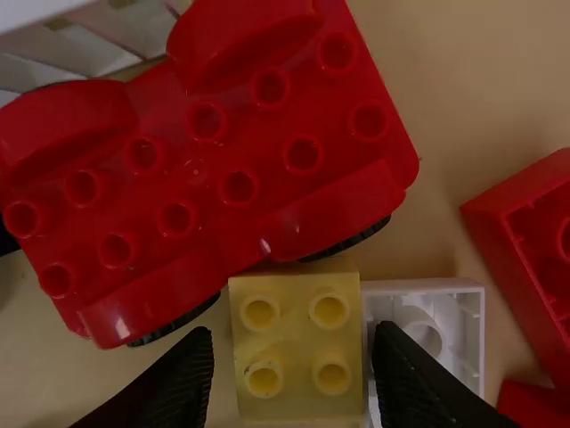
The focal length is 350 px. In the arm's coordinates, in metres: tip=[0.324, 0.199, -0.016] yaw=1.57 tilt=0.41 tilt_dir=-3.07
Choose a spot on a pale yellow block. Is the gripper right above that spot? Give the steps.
Pale yellow block: at (298, 342)
Where the gripper would land: (294, 343)
Gap right in the picture ≈ 0.001 m
Gap up in the picture ≈ 0.006 m
Picture right, in the arm's axes = (cos(yaw), sin(yaw)) = (cos(1.57), sin(1.57)) = (0.001, 1.000)
Picture up, in the arm's axes = (-sin(yaw), cos(yaw)) = (-1.000, 0.001)
Move = gap right * picture right + gap up * picture up = 0.001 * (0.001, 1.000) + 0.006 * (-1.000, 0.001) = (-0.006, 0.001) m
New position = tip + move = (0.324, 0.199) + (-0.006, 0.001) = (0.318, 0.200) m
Distance to move = sqrt((-0.006)^2 + 0.001^2) = 0.006 m
Lined up (within 0.02 m)? 0.006 < 0.02, so yes
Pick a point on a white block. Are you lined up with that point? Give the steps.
White block: at (471, 342)
Where the gripper would land: (294, 343)
Gap right in the picture ≈ 0.049 m
Gap up in the picture ≈ 0.000 m
Picture right, in the arm's axes = (cos(yaw), sin(yaw)) = (cos(1.57), sin(1.57)) = (0.001, 1.000)
Picture up, in the arm's axes = (-sin(yaw), cos(yaw)) = (-1.000, 0.001)
Move = gap right * picture right + gap up * picture up = 0.049 * (0.001, 1.000) + 0.000 * (-1.000, 0.001) = (0.000, 0.049) m
New position = tip + move = (0.324, 0.199) + (0.000, 0.049) = (0.324, 0.248) m
Distance to move = sqrt(0.000^2 + 0.049^2) = 0.049 m
Lined up (within 0.02 m)? 0.049 >= 0.02, so no
